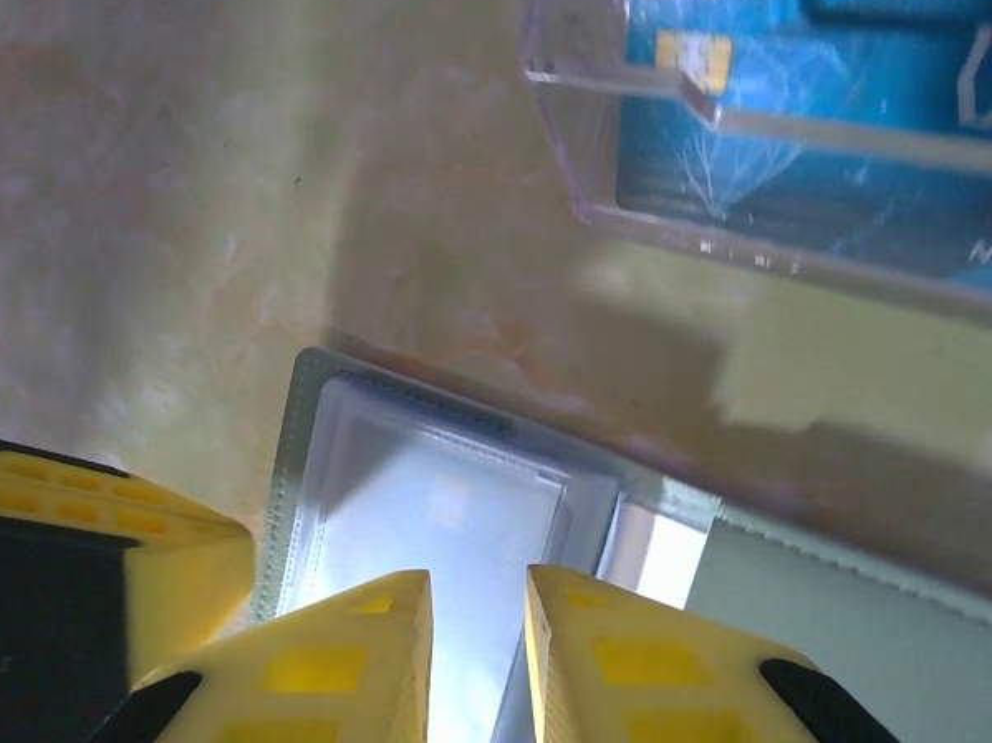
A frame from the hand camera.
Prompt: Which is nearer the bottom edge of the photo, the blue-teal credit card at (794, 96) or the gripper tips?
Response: the gripper tips

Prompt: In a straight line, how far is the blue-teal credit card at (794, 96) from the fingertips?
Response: 8.4 cm

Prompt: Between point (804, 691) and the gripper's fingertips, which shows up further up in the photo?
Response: the gripper's fingertips

